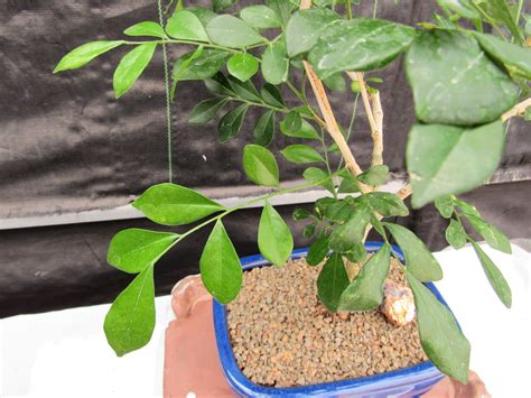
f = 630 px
Operator: For a two-finger grasp, how wide is the thin branch at (332, 120), in mm?
Robot: 6 millimetres
Operator: Along whichever side is longest, how long is the green leaf at (440, 333), in mm?
Robot: 62 millimetres
